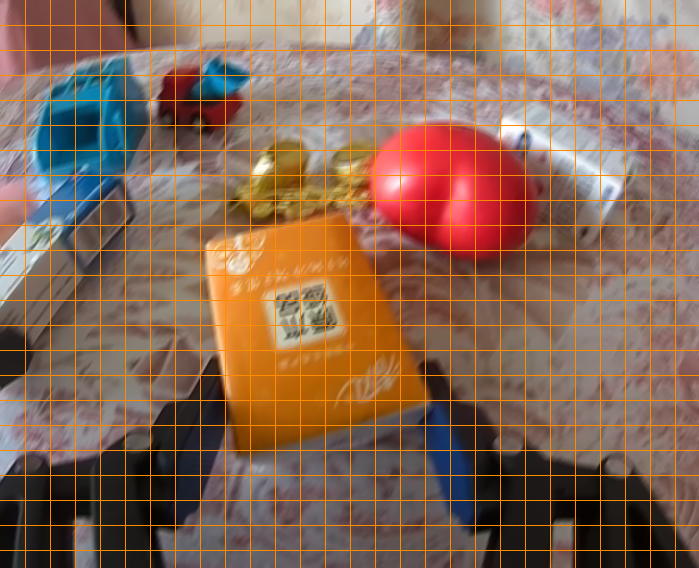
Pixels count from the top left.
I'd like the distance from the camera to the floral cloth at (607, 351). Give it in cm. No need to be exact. About 13 centimeters
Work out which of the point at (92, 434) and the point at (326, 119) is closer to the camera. The point at (92, 434)
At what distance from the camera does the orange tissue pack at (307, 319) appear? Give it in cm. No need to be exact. About 11 centimeters
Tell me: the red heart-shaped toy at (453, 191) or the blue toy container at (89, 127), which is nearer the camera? The red heart-shaped toy
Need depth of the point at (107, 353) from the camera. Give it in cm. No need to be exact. About 13 centimeters
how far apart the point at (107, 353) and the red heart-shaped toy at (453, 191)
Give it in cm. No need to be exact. About 14 centimeters
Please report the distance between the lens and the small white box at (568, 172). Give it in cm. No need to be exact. About 16 centimeters
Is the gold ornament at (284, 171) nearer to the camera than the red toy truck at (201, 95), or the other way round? The gold ornament
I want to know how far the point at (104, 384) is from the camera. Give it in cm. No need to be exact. About 12 centimeters
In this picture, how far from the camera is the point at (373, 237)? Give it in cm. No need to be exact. About 17 centimeters
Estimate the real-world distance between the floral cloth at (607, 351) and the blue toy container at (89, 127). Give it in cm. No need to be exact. About 29 centimeters
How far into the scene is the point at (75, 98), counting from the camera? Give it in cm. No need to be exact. About 16 centimeters
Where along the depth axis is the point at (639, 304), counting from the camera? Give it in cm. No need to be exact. About 15 centimeters
